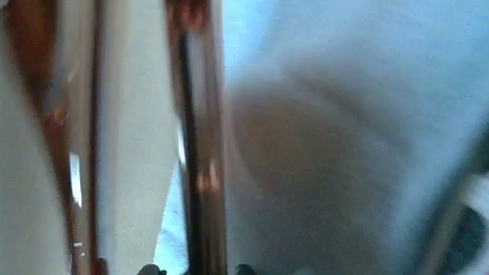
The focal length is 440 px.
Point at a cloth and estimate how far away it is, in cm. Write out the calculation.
Position in the image: (381, 31)
Endpoints: (223, 32), (474, 144)
Span in pixels = sqrt((474 - 223)^2 + (144 - 32)^2) = 275 px
True span: about 5.2 cm
Distance = focal length * true span / span in pixels = 440 * 5.2 / 275 = 8.3 cm
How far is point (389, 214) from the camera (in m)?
0.086
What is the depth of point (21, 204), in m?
0.106
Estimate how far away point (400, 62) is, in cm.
7.9
